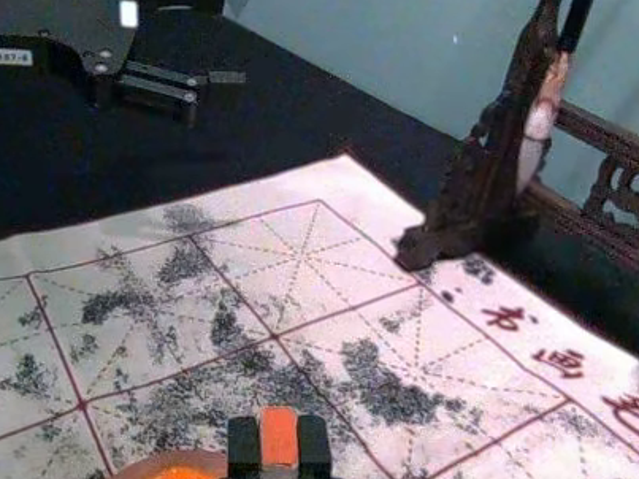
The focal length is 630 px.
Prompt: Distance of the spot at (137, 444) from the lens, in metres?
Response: 0.251 metres

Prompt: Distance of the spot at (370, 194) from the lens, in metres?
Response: 0.441 metres

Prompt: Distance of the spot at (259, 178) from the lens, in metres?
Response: 0.442 metres

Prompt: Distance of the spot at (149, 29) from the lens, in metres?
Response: 0.702 metres

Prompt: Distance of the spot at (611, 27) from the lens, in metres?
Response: 0.413 metres

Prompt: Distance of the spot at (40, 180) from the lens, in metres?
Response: 0.406 metres

